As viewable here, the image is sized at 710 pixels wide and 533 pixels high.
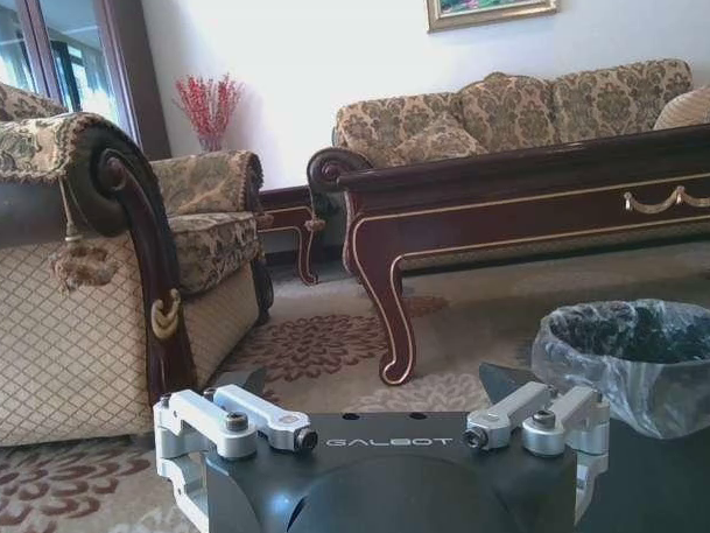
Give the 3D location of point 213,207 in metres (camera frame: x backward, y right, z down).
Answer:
(-1.577, -0.484, -0.204)

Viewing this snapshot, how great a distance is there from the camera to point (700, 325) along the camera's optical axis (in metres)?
0.59

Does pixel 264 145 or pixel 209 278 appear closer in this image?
pixel 209 278

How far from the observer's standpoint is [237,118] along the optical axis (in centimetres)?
304.8

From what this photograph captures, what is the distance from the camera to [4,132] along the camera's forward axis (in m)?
0.72

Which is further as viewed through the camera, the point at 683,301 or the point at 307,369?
the point at 683,301

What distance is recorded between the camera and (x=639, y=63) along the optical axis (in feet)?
8.68

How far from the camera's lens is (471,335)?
4.535 ft

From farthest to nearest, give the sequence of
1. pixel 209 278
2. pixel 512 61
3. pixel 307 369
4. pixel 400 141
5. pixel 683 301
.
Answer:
pixel 512 61 > pixel 400 141 > pixel 683 301 > pixel 307 369 > pixel 209 278

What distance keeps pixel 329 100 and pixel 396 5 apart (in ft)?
2.35

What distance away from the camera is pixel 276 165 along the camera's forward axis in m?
3.09

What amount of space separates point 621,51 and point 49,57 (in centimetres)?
345.5

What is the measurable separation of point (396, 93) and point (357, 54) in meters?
0.36

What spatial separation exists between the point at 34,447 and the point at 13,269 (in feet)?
1.39

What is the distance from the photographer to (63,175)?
696mm

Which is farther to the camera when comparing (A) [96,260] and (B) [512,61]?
(B) [512,61]

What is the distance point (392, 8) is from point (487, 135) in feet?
3.39

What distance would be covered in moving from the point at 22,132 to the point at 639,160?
3.851 ft

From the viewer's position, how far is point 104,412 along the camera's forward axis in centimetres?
89.7

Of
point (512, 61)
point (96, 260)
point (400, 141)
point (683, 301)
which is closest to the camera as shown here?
point (96, 260)

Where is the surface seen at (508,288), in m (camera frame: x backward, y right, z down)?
(-1.827, 0.610, 0.088)

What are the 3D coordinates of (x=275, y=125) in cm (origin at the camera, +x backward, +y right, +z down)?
(-304.7, -52.5, -93.5)

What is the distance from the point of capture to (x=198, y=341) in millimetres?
1142
